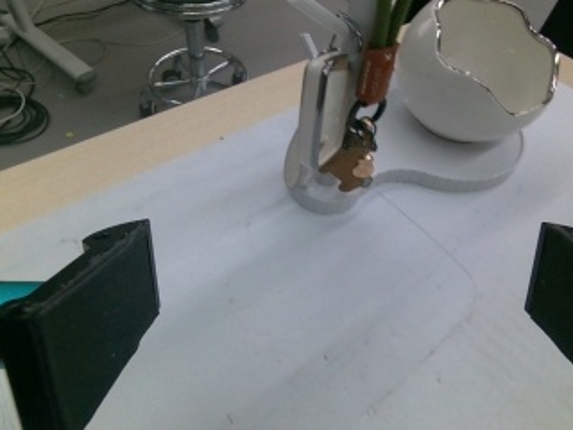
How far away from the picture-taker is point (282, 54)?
1.60m

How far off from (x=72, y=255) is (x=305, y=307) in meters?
0.16

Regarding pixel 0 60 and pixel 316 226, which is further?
pixel 0 60

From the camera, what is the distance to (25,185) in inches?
12.79

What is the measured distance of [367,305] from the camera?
0.856ft

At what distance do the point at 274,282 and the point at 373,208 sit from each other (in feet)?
0.34

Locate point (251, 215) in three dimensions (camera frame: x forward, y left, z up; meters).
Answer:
(0.300, 0.026, -0.001)

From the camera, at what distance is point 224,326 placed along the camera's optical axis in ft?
0.81

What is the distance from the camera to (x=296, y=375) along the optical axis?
0.23m

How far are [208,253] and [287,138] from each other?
0.443ft

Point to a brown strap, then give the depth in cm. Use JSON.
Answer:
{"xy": [375, 74], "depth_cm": 21.2}

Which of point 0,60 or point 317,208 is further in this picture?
point 0,60

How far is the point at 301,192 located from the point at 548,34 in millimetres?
2003

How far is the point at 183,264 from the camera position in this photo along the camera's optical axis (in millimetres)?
271

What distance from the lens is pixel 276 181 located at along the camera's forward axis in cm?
32.2

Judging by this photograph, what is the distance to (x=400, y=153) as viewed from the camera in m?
0.33

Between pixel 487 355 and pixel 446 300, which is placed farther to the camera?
pixel 446 300

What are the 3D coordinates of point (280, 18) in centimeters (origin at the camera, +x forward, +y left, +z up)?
(178.4, 2.8, 90.3)

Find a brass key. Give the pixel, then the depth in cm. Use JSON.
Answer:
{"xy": [350, 165], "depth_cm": 27.4}
